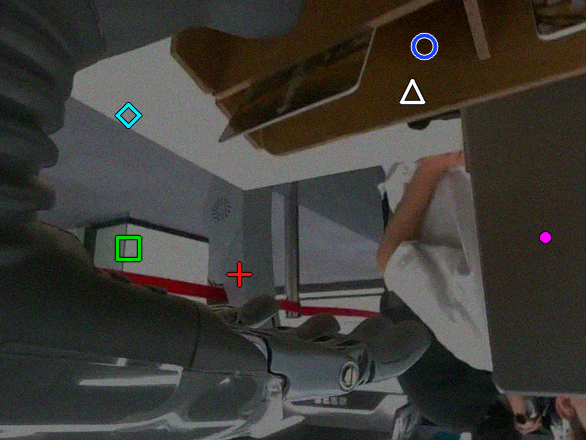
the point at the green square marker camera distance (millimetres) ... 3364
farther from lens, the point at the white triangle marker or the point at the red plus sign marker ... point at the red plus sign marker
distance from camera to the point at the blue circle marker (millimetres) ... 145
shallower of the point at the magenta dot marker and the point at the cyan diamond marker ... point at the magenta dot marker
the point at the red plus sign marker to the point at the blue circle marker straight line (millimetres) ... 1342
